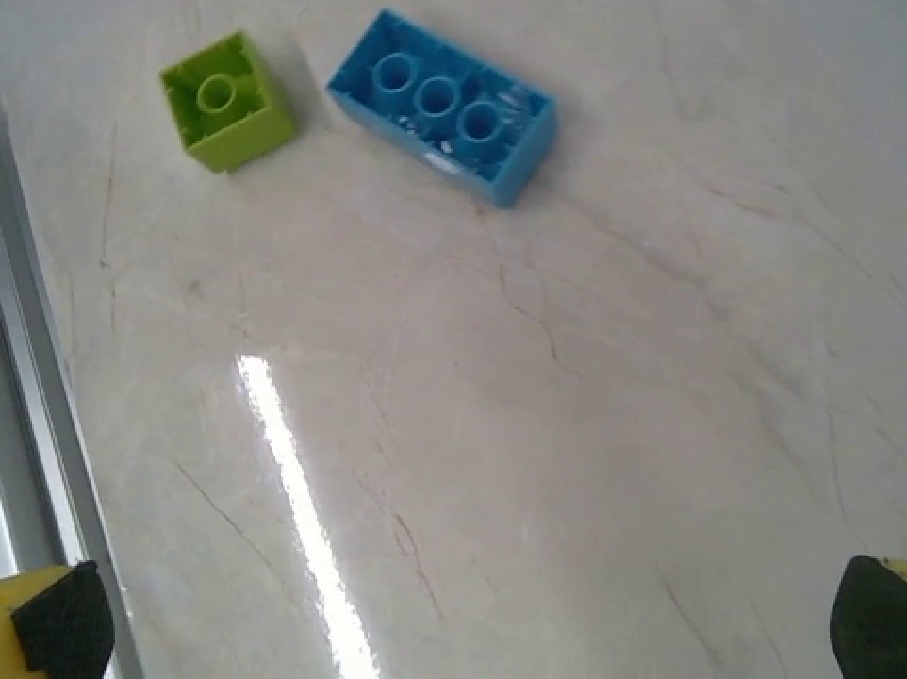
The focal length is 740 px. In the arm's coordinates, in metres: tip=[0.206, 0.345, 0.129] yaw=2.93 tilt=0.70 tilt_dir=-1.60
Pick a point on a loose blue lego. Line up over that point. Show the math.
Loose blue lego: at (440, 106)
Where the gripper would land: (536, 545)
Error right in the picture ~ -0.024 m
Error up in the picture ~ 0.130 m
Picture right, in the arm's axes = (cos(yaw), sin(yaw)) = (cos(2.93), sin(2.93)) = (-0.978, 0.210)
Picture up, in the arm's axes = (-sin(yaw), cos(yaw)) = (-0.210, -0.978)
Move = error right * picture right + error up * picture up = -0.024 * (-0.978, 0.210) + 0.130 * (-0.210, -0.978) = (-0.004, -0.132) m
Target = tip + move = (0.206, 0.345) + (-0.004, -0.132) = (0.202, 0.213) m
Length of the move = sqrt((-0.004)**2 + (-0.132)**2) = 0.132 m
Lined up to begin with (within 0.02 m)? 0.132 >= 0.02, so no
